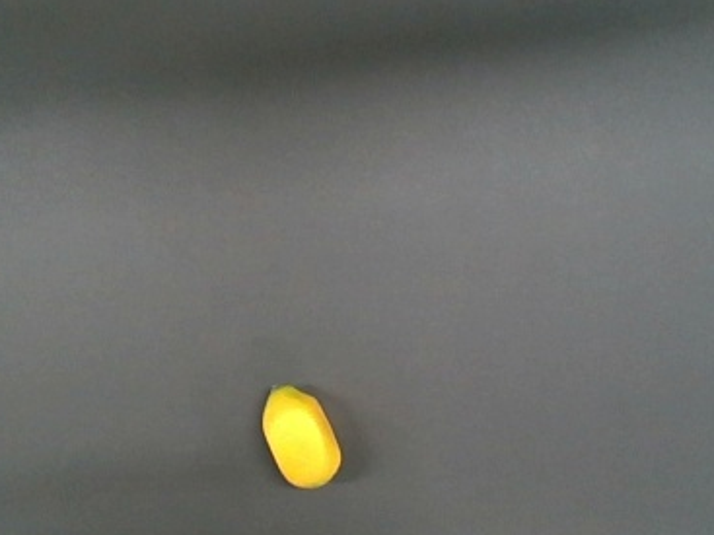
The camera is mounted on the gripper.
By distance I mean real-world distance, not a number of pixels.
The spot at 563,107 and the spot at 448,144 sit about 9 centimeters from each other.
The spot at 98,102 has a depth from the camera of 58 centimeters.
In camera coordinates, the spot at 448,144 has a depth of 58 centimeters.
